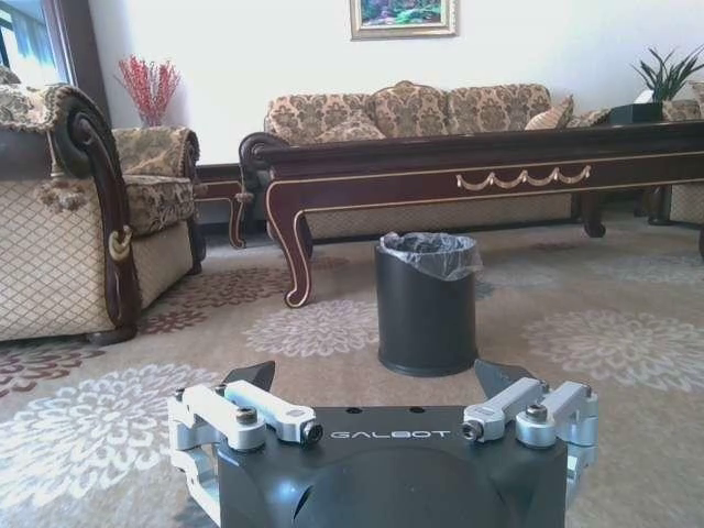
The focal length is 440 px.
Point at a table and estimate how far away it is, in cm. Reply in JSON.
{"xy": [473, 177], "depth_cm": 139.4}
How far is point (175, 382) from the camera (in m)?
0.948
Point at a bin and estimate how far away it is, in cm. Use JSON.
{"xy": [426, 309], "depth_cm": 86.7}
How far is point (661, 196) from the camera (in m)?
2.377
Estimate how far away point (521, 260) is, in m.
1.860
